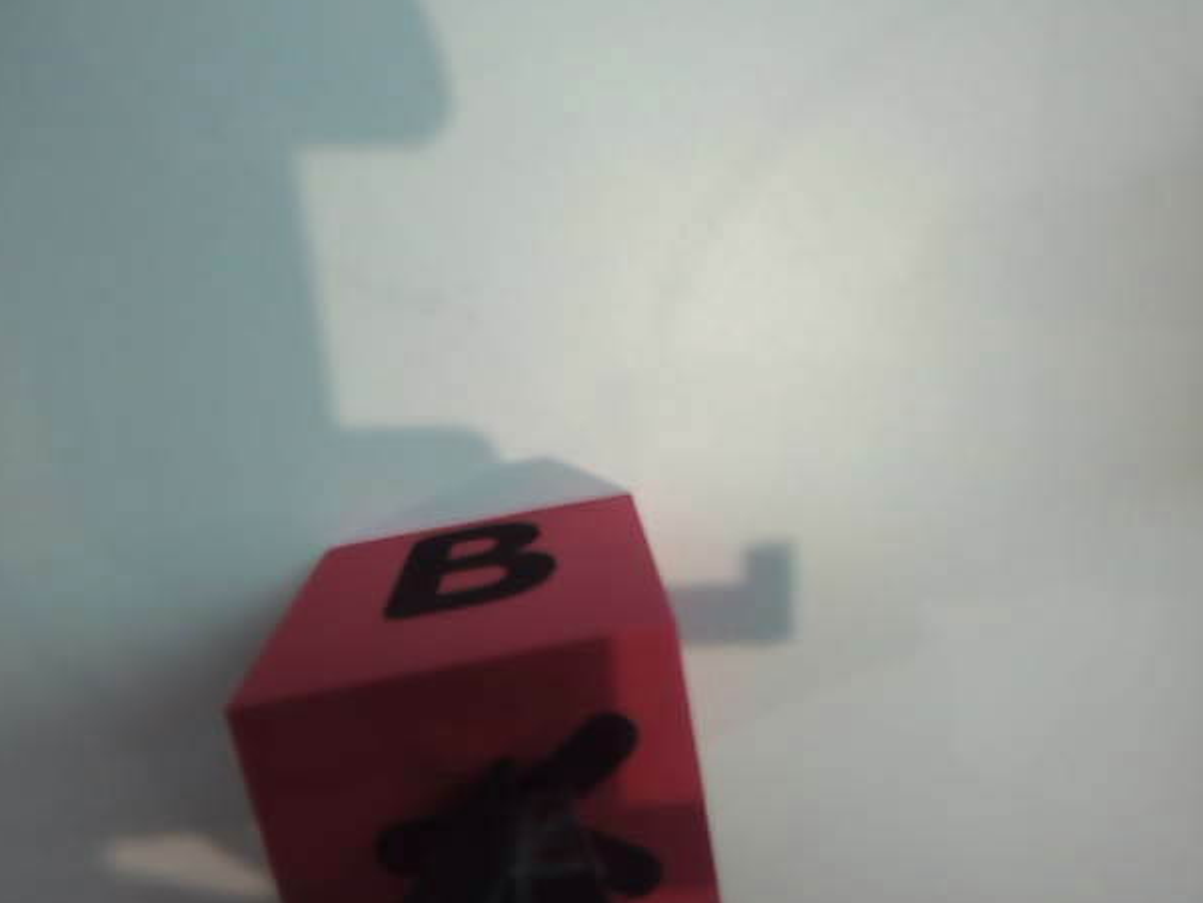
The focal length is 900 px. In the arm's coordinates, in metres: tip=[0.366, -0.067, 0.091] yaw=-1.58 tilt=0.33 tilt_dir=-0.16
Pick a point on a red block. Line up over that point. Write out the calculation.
Red block: pixel (438, 652)
Going straight down, the gripper lands at: (527, 747)
Gap right in the picture ≈ -0.010 m
Gap up in the picture ≈ 0.010 m
Picture right, in the arm's axes = (cos(yaw), sin(yaw)) = (cos(-1.58), sin(-1.58)) = (-0.009, -1.000)
Picture up, in the arm's axes = (-sin(yaw), cos(yaw)) = (1.000, -0.009)
Move = gap right × picture right + gap up × picture up = -0.010 × (-0.009, -1.000) + 0.010 × (1.000, -0.009) = (0.010, 0.010) m
Goal = tip + move = (0.366, -0.067) + (0.010, 0.010) = (0.376, -0.057) m
Length of the move = √(0.010² + 0.010²) = 0.014 m
Lined up before the move (within 0.02 m)? 0.014 < 0.02, so yes
